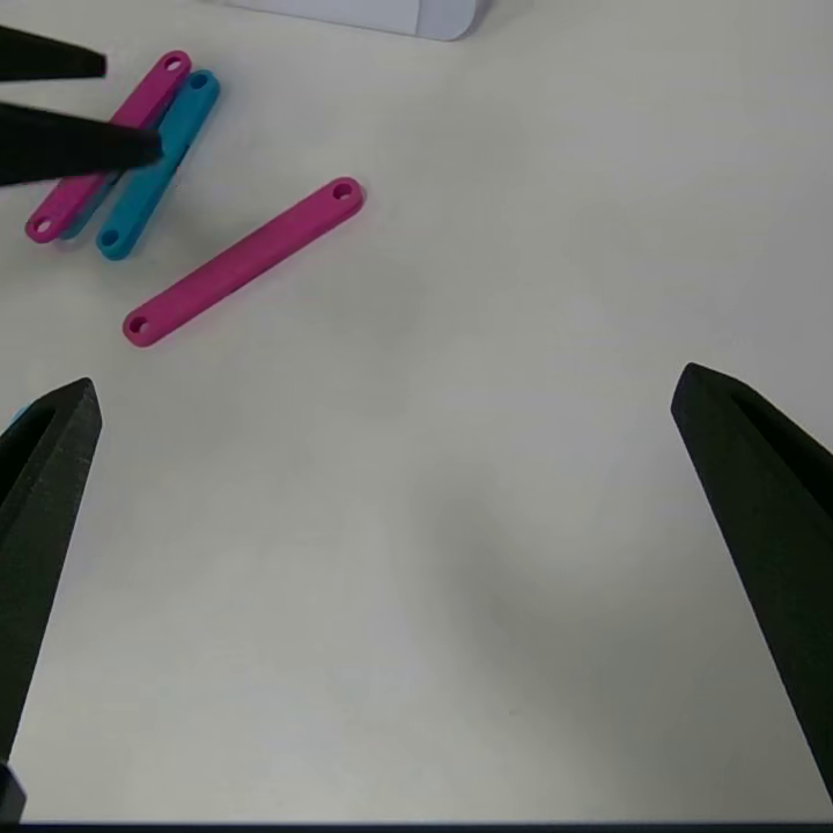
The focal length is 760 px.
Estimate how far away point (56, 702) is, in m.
0.293
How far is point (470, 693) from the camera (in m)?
0.259
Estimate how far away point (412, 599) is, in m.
0.276
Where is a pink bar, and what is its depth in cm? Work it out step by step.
Location: (337, 200)
Opposite edges: (127, 337), (360, 186)
Apparent size = √((360 − 127)² + (337 − 186)²) = 278 px
Actual size ≈ 12.8 cm
Distance from the camera = focal length × actual size / apparent size = 760 × 12.8 / 278 = 35.0 cm
